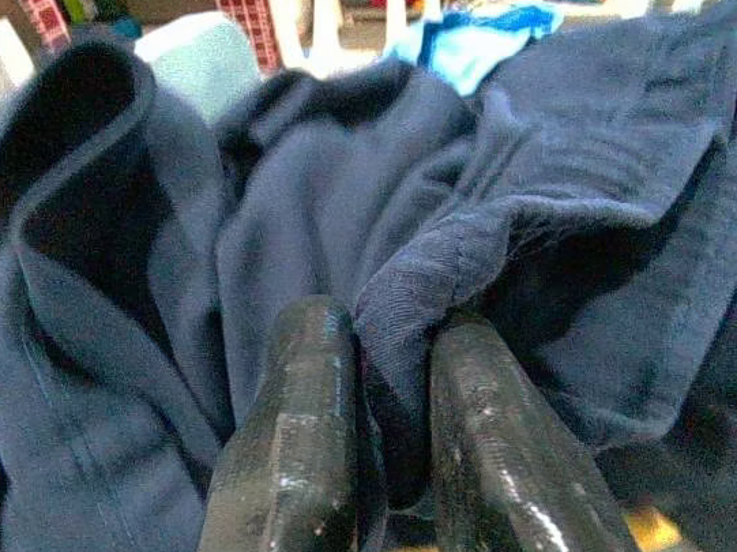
Is the spot at pixel column 436, row 455 farther from the camera than the spot at pixel column 496, row 161? Answer yes or no. -> No
Is the spot at pixel column 465, row 59 farther from the camera than the spot at pixel column 694, row 386? Answer yes or no. -> Yes
Is the spot at pixel column 642, row 62 farther from the camera than the spot at pixel column 165, row 432? Answer yes or no. -> Yes
Is it more than 0.049 m from the camera to the spot at pixel column 676, row 141? Answer yes or no. -> Yes
Length of the straight line joining the spot at pixel column 676, row 141 and the spot at pixel column 496, row 161? Give it in meters. -> 0.034 m
What is the distance between the spot at pixel column 165, row 432 and the spot at pixel column 436, row 455, measured point to point? Give it in meters. -> 0.060 m
Could you tell me how far apart the spot at pixel column 694, row 386 and the spot at pixel column 642, row 62 really are? Give it in meters. -> 0.083 m
